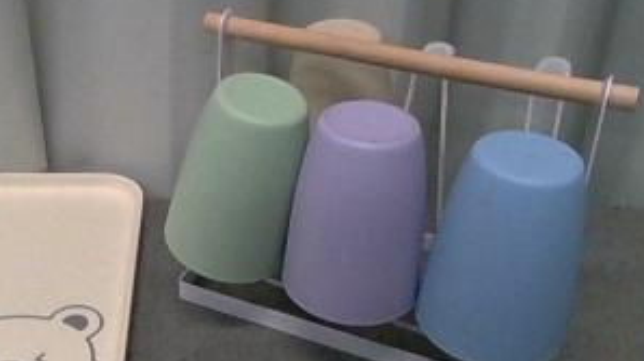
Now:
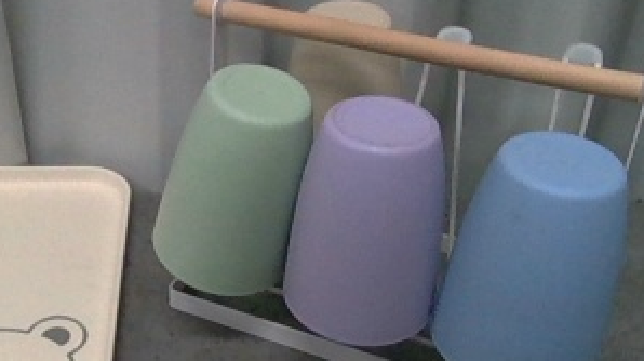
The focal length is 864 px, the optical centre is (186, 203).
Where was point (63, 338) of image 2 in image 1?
[82, 324]
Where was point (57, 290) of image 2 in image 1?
[76, 283]
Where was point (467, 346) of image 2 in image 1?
[447, 324]
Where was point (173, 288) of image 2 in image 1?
[183, 281]
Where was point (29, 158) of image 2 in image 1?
[49, 165]
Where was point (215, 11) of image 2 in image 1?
[221, 28]
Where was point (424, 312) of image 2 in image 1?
[409, 296]
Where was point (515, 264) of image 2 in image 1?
[486, 247]
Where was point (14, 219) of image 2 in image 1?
[35, 220]
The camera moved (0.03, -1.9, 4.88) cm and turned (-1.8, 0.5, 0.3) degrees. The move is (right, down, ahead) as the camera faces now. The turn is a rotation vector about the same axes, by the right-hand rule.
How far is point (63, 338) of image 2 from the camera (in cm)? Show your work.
Match in image 1: (82, 324)
Lens distortion: small
Without the rotation = (82, 324) rotated by (1.8, -0.5, -0.3) degrees = (75, 297)
Shift in y = 297 − 338 = -41 px
Pixels from centre = 297 − 203 = 94 px
Depth = (focal length × move down − pixels from centre × move ahead) / shift = (864 × (-1.9) − 94 × 4.88) / (-41) = (-1641.6 − 458.72) / (-41) = -2100.32 / (-41) = 51.2 cm
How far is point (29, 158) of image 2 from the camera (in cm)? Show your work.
Match in image 1: (49, 165)
Lens distortion: small
Without the rotation = (49, 165) rotated by (1.8, -0.5, -0.3) degrees = (41, 138)
Shift in y = 138 − 158 = -20 px
Pixels from centre = 138 − 203 = -65 px
Depth = (focal length × move down − pixels from centre × move ahead) / shift = (864 × (-1.9) − (-65) × 4.88) / (-20) = (-1641.6 − (-317.2)) / (-20) = -1324.4 / (-20) = 66.2 cm
